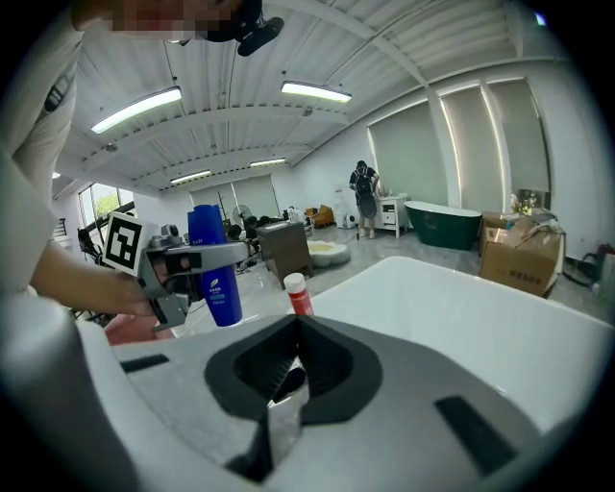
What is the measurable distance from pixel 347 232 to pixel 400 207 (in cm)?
147.7

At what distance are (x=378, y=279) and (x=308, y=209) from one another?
17.308 ft

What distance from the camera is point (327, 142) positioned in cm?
394.7

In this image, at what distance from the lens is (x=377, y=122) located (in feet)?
8.355

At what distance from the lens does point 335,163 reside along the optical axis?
4.005m

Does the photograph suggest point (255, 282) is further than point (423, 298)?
Yes

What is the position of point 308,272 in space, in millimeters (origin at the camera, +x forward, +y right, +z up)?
(2031, 76, -375)

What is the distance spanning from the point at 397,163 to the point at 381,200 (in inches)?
38.01

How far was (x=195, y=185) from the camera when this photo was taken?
4403 millimetres

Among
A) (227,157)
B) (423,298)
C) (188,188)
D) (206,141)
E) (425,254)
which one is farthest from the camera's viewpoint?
(188,188)

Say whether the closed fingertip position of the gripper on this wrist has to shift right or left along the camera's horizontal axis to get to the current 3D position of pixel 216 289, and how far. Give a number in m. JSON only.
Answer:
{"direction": "left", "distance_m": 0.117}

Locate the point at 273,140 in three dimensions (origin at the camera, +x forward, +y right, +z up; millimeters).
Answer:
(3510, -839, 2936)

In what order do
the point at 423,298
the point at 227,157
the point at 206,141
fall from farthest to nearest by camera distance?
1. the point at 227,157
2. the point at 206,141
3. the point at 423,298

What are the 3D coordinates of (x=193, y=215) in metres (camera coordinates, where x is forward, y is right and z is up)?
(0.179, -0.158, 0.044)

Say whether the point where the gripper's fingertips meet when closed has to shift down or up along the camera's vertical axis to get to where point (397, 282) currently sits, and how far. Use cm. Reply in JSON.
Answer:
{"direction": "down", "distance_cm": 16.3}

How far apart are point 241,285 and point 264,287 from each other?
46.4 centimetres

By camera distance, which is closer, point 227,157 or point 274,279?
point 274,279

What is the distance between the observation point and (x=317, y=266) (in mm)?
2166

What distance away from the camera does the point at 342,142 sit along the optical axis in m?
3.511

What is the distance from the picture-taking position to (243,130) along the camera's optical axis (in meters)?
2.586

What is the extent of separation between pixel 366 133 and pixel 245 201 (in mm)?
4564

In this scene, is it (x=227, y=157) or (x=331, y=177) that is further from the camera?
(x=331, y=177)

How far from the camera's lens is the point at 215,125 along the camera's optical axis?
2.072m

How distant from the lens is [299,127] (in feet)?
10.047

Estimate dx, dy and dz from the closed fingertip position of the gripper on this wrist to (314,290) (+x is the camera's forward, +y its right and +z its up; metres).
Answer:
(1.590, 0.141, -0.484)

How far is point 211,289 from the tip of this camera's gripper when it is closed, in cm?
14.7

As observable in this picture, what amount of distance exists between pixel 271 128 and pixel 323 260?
325.8cm
